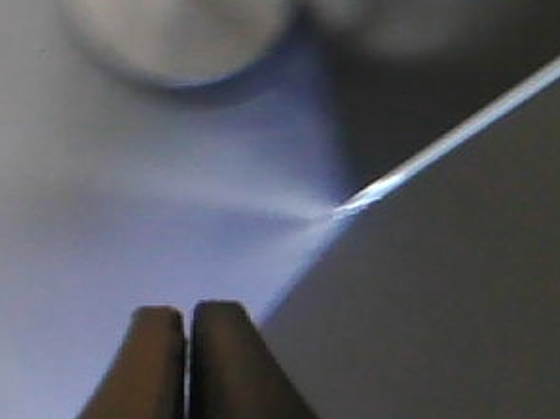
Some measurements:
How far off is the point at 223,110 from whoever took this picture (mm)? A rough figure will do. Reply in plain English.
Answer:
The z-distance from the camera to the point at 223,110 is 1123mm.
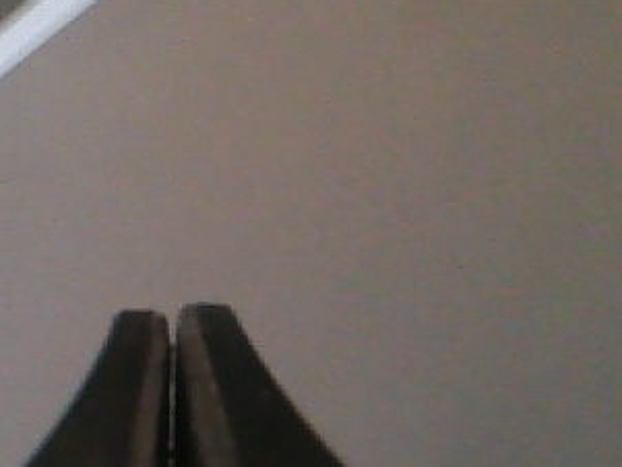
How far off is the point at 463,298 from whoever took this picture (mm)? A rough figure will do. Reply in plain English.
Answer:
The z-distance from the camera to the point at 463,298 is 369mm.
